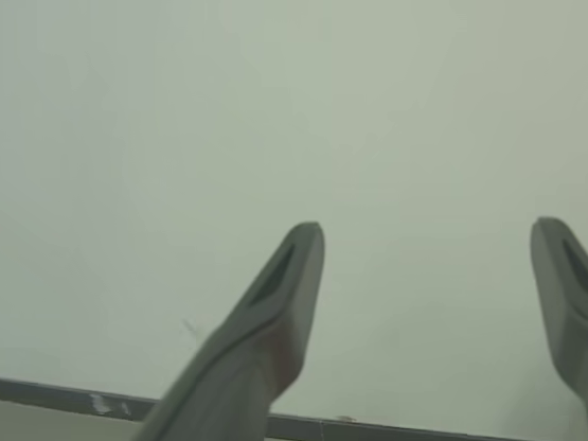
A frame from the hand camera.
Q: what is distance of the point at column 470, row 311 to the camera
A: The point at column 470, row 311 lies at roughly 543 mm from the camera.
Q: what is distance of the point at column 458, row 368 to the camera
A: The point at column 458, row 368 lies at roughly 584 mm from the camera.
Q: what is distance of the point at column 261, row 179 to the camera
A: The point at column 261, row 179 lies at roughly 568 mm from the camera.
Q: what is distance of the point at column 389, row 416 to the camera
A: The point at column 389, row 416 lies at roughly 660 mm from the camera.
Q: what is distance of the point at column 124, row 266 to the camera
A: The point at column 124, row 266 lies at roughly 705 mm from the camera.
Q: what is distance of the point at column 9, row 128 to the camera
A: The point at column 9, row 128 lies at roughly 666 mm from the camera.
